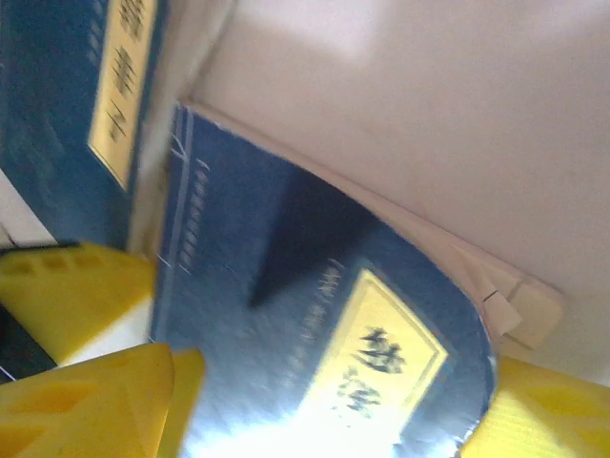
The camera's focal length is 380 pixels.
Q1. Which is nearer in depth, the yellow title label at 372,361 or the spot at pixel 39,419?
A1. spot at pixel 39,419

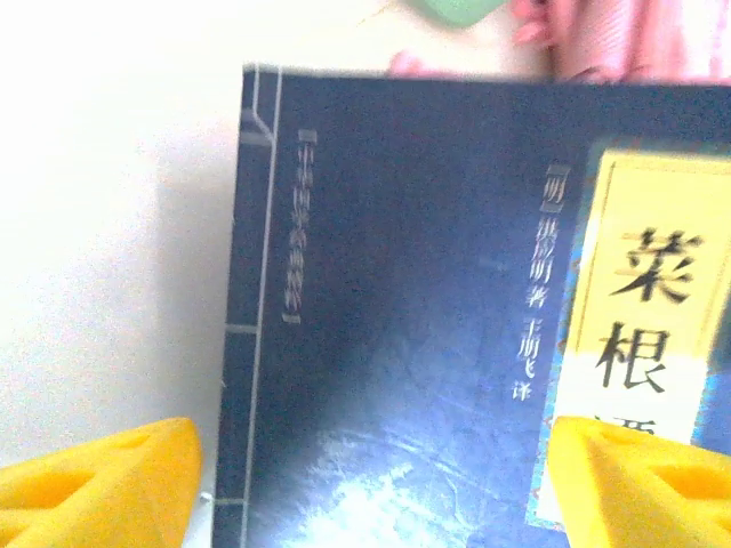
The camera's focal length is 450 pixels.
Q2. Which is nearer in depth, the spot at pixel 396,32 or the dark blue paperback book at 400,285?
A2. dark blue paperback book at 400,285

